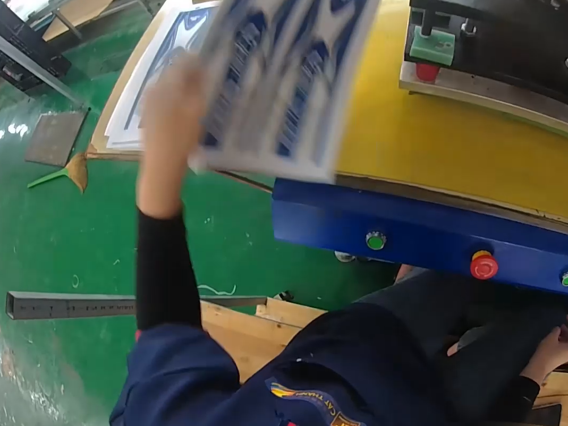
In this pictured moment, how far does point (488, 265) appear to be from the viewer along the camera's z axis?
1.220 feet

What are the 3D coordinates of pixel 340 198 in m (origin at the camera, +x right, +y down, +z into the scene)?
(0.075, -0.020, 0.437)

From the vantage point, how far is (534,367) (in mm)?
375

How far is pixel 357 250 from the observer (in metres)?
0.45

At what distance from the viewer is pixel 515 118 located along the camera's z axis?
34.4 centimetres

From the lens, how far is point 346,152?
16.46 inches

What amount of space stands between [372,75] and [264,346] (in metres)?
0.56

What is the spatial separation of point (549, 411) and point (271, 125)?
789mm

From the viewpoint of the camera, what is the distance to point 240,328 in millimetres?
673

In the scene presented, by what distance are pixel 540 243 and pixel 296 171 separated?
35.5cm

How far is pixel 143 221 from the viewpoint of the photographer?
0.33 meters

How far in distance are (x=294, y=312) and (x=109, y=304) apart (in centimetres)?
81.6

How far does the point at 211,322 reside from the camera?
692mm

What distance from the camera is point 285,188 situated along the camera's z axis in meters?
0.46

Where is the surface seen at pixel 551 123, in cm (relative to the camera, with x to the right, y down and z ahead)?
(34.7, -13.6, 31.8)

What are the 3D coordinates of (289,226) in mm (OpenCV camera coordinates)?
(7, 19, 472)

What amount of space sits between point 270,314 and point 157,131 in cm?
105.8
